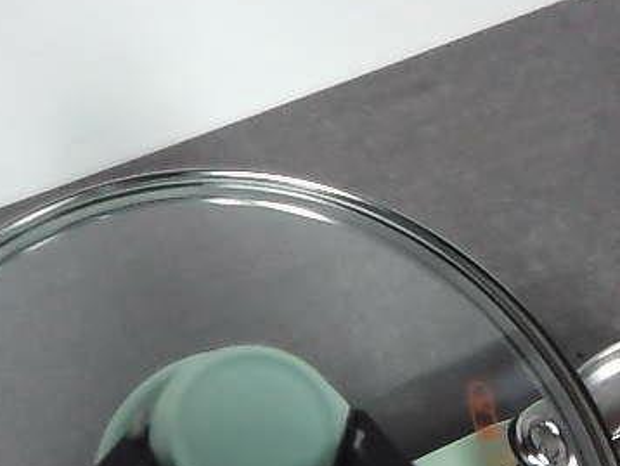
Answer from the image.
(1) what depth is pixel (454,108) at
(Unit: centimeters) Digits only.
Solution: 63.3
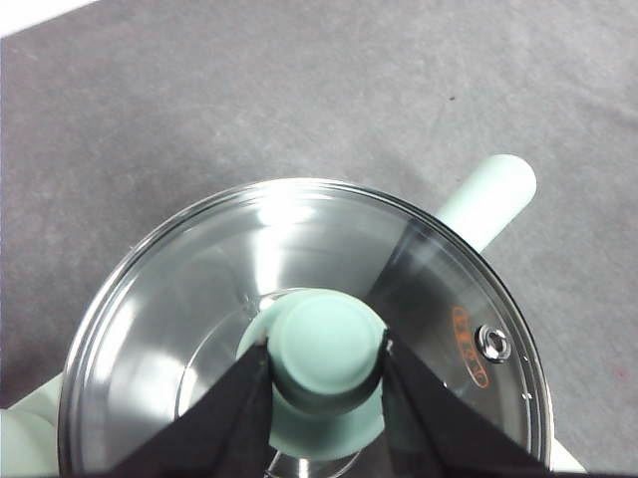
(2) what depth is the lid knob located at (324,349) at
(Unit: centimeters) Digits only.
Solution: 10.8
